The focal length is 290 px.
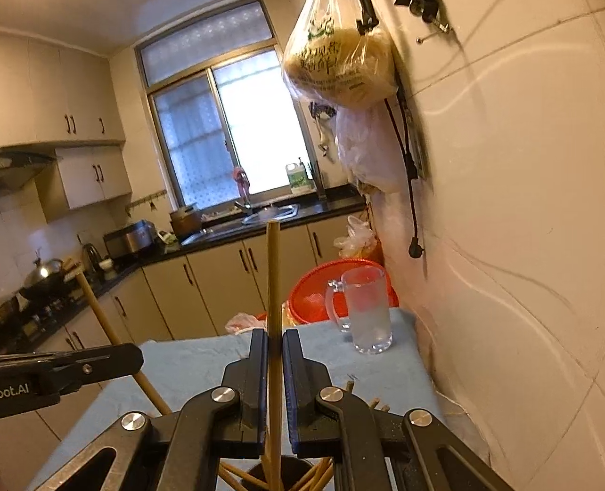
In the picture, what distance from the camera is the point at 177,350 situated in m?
0.66

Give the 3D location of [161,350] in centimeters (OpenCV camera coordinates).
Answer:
(-37.7, 28.2, 67.7)

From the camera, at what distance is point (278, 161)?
212.3 centimetres

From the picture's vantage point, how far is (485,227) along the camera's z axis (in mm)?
368

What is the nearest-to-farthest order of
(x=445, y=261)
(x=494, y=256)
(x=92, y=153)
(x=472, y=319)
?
(x=494, y=256) < (x=472, y=319) < (x=445, y=261) < (x=92, y=153)

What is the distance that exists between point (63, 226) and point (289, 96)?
193.9 centimetres

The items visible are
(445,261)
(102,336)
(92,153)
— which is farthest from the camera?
(92,153)

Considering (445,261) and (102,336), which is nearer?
(445,261)

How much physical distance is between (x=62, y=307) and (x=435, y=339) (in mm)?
1592

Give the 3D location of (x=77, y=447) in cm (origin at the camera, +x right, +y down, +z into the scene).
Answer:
(-42.9, 39.7, 32.7)

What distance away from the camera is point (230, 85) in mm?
1978

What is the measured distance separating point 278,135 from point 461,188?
1861 mm

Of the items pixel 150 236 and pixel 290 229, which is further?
pixel 150 236

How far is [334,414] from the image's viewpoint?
2.82 inches

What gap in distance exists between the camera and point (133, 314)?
1.47 m

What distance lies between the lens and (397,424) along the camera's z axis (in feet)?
0.22

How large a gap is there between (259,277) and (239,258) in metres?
0.17

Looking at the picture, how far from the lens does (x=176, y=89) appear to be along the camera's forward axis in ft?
6.54

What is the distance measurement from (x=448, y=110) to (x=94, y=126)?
7.182 ft

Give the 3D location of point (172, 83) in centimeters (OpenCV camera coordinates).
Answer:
(-102.7, -137.4, 195.1)

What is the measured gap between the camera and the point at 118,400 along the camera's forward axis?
48.1 centimetres

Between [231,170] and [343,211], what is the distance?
3.568ft

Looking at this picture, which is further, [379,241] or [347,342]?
[379,241]
